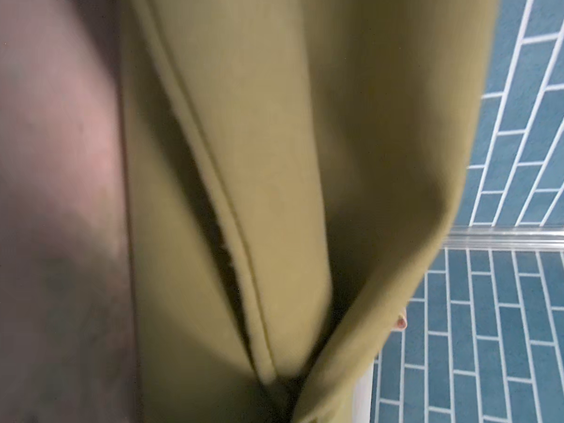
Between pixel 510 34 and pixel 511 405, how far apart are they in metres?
0.503

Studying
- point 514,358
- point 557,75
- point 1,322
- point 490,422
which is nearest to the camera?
point 1,322

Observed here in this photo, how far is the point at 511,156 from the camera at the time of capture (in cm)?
50.8

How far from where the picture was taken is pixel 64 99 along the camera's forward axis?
0.180 ft

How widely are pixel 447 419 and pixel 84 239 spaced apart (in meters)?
0.603

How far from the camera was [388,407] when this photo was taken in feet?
1.646

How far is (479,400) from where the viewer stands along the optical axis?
46.9 cm

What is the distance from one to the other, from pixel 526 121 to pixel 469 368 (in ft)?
1.247

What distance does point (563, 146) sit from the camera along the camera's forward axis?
0.466 metres

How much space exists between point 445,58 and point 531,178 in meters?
0.628

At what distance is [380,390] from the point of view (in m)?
0.522

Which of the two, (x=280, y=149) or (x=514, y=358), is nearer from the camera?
(x=280, y=149)

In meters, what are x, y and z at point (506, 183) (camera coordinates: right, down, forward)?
(0.413, -0.045, 0.555)

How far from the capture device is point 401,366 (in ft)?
1.743

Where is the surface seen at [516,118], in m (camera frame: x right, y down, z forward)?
(0.344, -0.125, 0.453)

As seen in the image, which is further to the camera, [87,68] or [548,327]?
[548,327]

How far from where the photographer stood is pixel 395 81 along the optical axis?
6.4cm

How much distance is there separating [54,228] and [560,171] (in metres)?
0.679

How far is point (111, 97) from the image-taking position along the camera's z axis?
0.060 metres

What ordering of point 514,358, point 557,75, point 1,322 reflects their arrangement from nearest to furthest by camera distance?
1. point 1,322
2. point 557,75
3. point 514,358

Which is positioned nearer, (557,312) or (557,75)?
(557,75)

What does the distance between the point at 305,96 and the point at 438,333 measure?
23.75 inches

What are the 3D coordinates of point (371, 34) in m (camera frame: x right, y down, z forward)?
(0.018, -0.031, 0.064)
